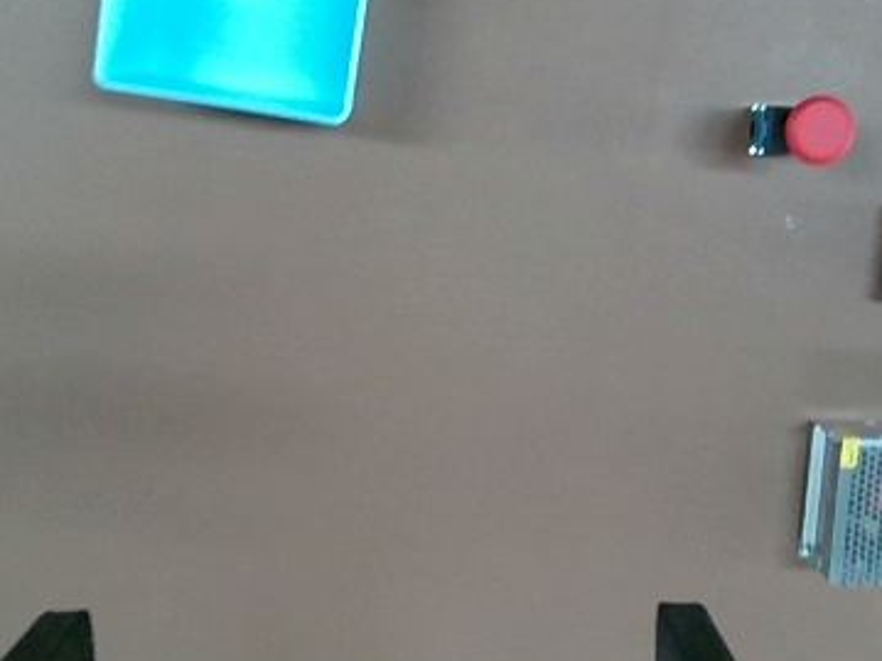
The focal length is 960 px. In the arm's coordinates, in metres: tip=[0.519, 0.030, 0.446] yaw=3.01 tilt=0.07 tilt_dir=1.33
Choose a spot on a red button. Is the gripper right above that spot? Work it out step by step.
Red button: at (821, 124)
Spot straight below the gripper: (429, 252)
Gap right in the picture ≈ 0.221 m
Gap up in the picture ≈ 0.077 m
Picture right, in the arm's axes = (cos(yaw), sin(yaw)) = (cos(3.01), sin(3.01)) = (-0.991, 0.131)
Picture up, in the arm's axes = (-sin(yaw), cos(yaw)) = (-0.131, -0.991)
Move = gap right × picture right + gap up × picture up = 0.221 × (-0.991, 0.131) + 0.077 × (-0.131, -0.991) = (-0.229, -0.047) m
Goal = tip + move = (0.519, 0.030) + (-0.229, -0.047) = (0.290, -0.017) m
Length of the move = √((-0.229)² + (-0.047)²) = 0.234 m
Lined up (within 0.02 m)? 0.234 ≥ 0.02, so no
